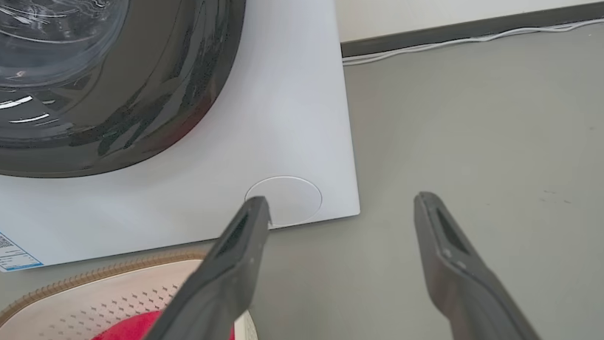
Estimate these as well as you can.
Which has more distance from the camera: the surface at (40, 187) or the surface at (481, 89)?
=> surface at (481, 89)
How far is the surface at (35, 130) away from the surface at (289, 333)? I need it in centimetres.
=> 36.3
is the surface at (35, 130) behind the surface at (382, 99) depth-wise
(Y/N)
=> N
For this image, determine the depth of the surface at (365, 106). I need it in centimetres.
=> 73.3
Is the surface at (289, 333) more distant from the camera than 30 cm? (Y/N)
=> Y
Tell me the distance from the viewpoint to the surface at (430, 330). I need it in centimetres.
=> 43.3
